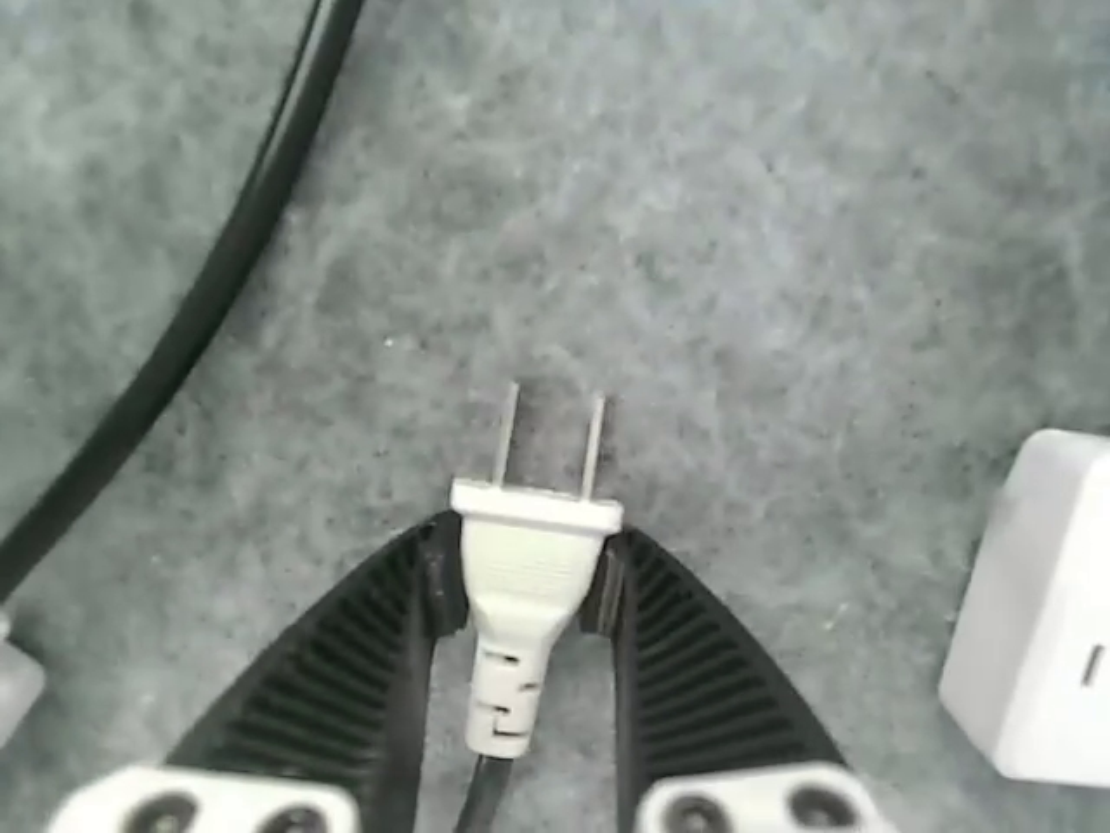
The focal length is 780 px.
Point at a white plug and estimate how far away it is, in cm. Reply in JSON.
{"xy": [1027, 669], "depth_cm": 10.9}
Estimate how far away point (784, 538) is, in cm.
11.6
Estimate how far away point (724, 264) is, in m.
0.10
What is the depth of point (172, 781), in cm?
6.9
